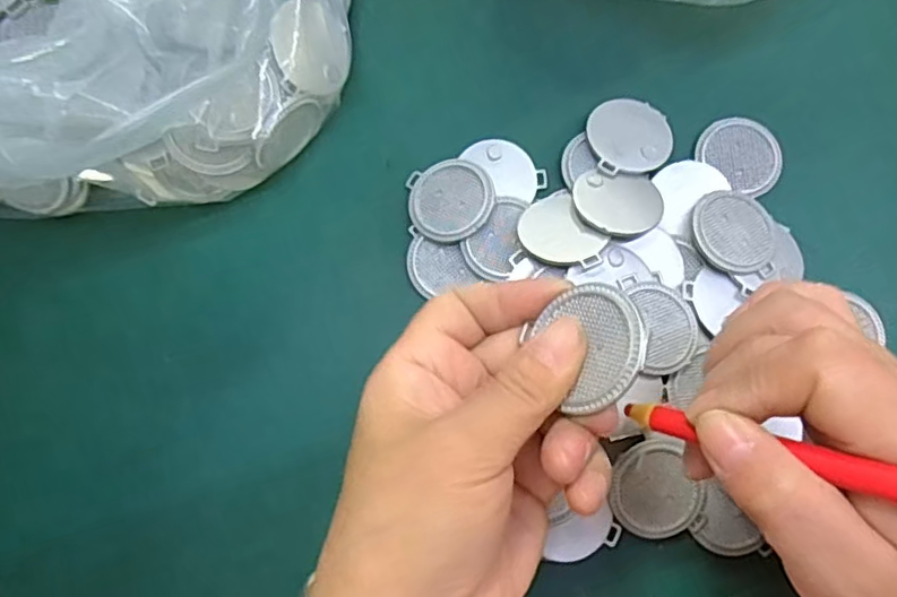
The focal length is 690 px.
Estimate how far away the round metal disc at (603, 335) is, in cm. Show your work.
Edges: (562, 292), (621, 399)
Real span ≈ 3.8 cm
Span in pixels = √((621 − 562)² + (399 − 292)²) = 122 px
Distance from the camera = focal length × real span ÷ span in pixels = 690 × 3.8 ÷ 122 = 21.5 cm
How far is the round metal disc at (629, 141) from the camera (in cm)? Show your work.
Edges: (586, 136), (673, 136)
Real span ≈ 4.1 cm
Span in pixels = 673 − 586 = 87 px
Distance from the camera = focal length × real span ÷ span in pixels = 690 × 4.1 ÷ 87 = 32.5 cm
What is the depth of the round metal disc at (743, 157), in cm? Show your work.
Edges: (705, 128), (776, 183)
Real span ≈ 4.3 cm
Span in pixels = √((776 − 705)² + (183 − 128)²) = 90 px
Distance from the camera = focal length × real span ÷ span in pixels = 690 × 4.3 ÷ 90 = 33.0 cm
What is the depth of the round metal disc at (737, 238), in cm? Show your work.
Edges: (730, 190), (730, 275)
Real span ≈ 3.9 cm
Span in pixels = 275 − 190 = 85 px
Distance from the camera = focal length × real span ÷ span in pixels = 690 × 3.9 ÷ 85 = 31.7 cm
